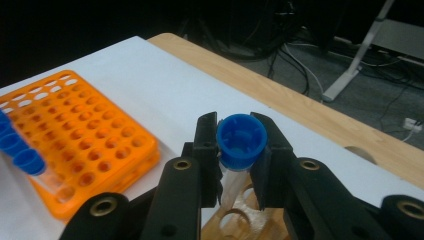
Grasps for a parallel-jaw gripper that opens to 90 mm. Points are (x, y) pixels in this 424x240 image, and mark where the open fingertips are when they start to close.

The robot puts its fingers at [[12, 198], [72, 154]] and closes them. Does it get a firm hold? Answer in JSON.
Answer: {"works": true}

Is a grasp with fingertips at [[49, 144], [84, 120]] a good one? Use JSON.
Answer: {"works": false, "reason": "misses"}

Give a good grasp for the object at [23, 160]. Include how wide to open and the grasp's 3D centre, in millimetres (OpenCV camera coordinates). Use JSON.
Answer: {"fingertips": [[21, 192], [66, 159]], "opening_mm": 39, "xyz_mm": [-145, 48, 188]}

